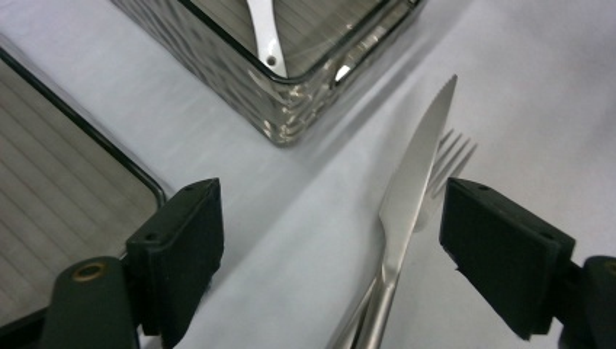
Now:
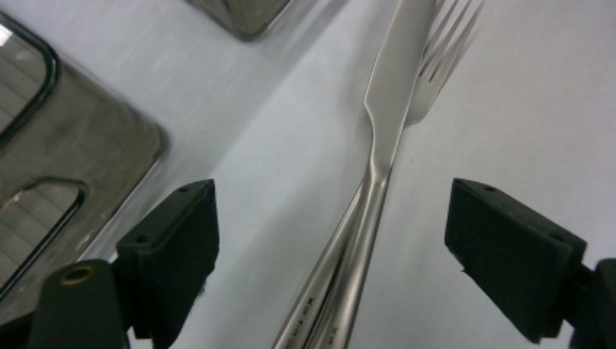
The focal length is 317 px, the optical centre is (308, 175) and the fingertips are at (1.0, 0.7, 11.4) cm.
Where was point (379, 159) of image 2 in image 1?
[388, 262]
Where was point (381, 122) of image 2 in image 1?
[392, 228]
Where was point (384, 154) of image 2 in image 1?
[393, 257]
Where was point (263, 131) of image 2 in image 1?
[289, 227]
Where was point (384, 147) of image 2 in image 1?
[394, 250]
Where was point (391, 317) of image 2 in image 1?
out of view
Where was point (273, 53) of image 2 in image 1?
[303, 159]
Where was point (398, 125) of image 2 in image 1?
[407, 232]
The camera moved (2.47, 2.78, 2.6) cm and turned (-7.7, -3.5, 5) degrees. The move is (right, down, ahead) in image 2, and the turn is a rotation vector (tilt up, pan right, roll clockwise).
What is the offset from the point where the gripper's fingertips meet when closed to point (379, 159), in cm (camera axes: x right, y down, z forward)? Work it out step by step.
Match in image 1: (388, 262)
Lens distortion: small
Corrected for the turn = (388, 262) rotated by (7.7, 3.5, -5) degrees = (412, 211)
Parallax in y = 211 - 159 = 52 px
Pixels from centre = 211 - 175 = 36 px
Depth = (focal length * move down - pixels from centre * move ahead) / parallax = (317 * 2.78 - 36 * 2.6) / 52 = (881.26 - 93.6) / 52 = 787.66 / 52 = 15.1 cm
Right of the camera = (x - centre x) * depth / focal length = (379 - 308) * 15.1 / 317 = 3.4 cm
Down from the camera = (y - centre y) * depth / focal length = (159 - 175) * 15.1 / 317 = -0.8 cm
From the fingertips = (right, down, depth) - fingertips = (3.4, -0.8, 15.1) - (1.0, 0.7, 11.4) = (2.4, -1.5, 3.7) cm
Is that point where the fingertips would close? no
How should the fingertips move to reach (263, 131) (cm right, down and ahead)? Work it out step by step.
Match in image 1: (289, 227)
Lens distortion: small
Corrected for the turn = (289, 227) rotated by (7.7, 3.5, -5) degrees = (311, 185)
Parallax in y = 185 - 131 = 54 px
Pixels from centre = 185 - 175 = 10 px
Depth = (focal length * move down - pixels from centre * move ahead) / parallax = (317 * 2.78 - 10 * 2.6) / 54 = (881.26 - 26) / 54 = 855.26 / 54 = 15.8 cm
Right of the camera = (x - centre x) * depth / focal length = (263 - 308) * 15.8 / 317 = -2.2 cm
Down from the camera = (y - centre y) * depth / focal length = (131 - 175) * 15.8 / 317 = -2.2 cm
From the fingertips = (right, down, depth) - fingertips = (-2.2, -2.2, 15.8) - (1.0, 0.7, 11.4) = (-3.2, -2.9, 4.4) cm
Is that point where the fingertips would close? no
